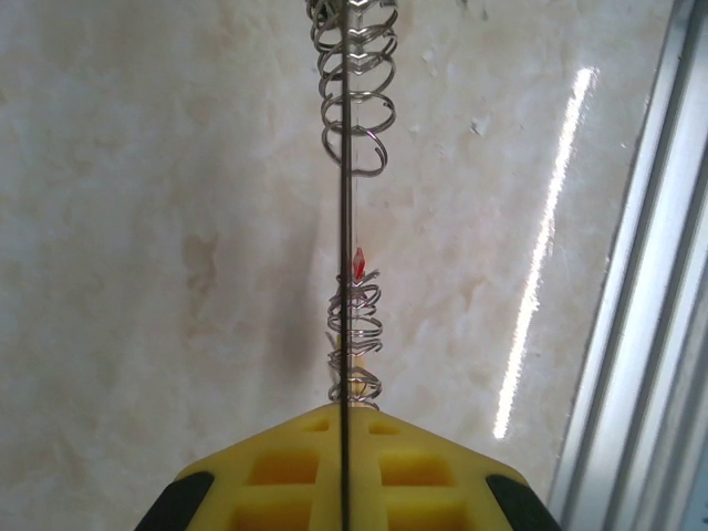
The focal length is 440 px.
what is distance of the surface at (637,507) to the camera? About 30.1 cm from the camera.
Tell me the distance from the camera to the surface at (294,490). I'd say 6.1 cm.
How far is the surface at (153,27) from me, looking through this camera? It's 30.1 cm away.
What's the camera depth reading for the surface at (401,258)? It's roughly 30.0 cm from the lens.
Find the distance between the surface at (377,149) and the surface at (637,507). My estimate is 30.8 cm.
